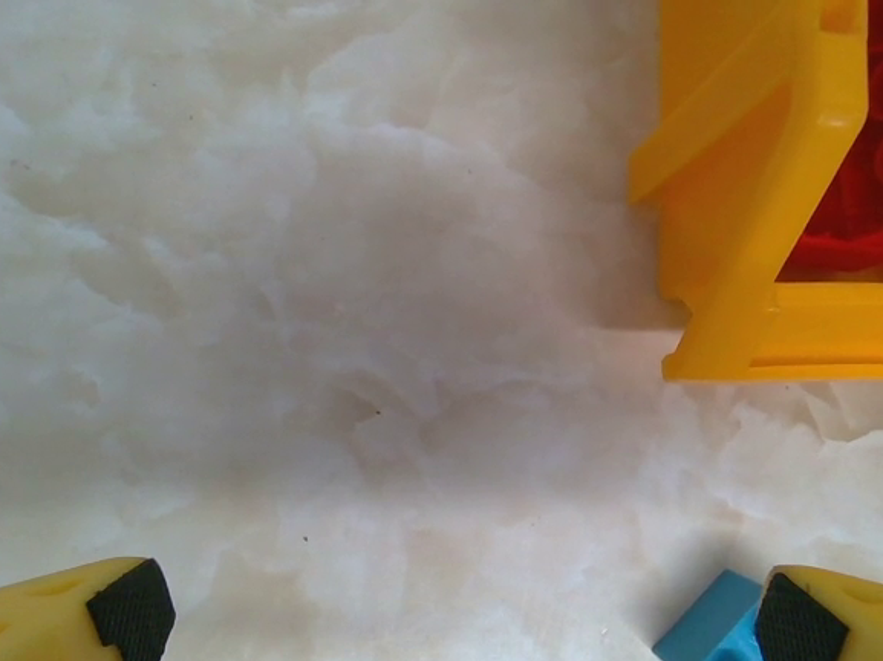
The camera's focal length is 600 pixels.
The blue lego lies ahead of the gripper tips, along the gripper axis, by 1.4 inches.
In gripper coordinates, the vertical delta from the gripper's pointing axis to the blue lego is 2.1 inches down.
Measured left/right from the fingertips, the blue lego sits 2.4 inches right.
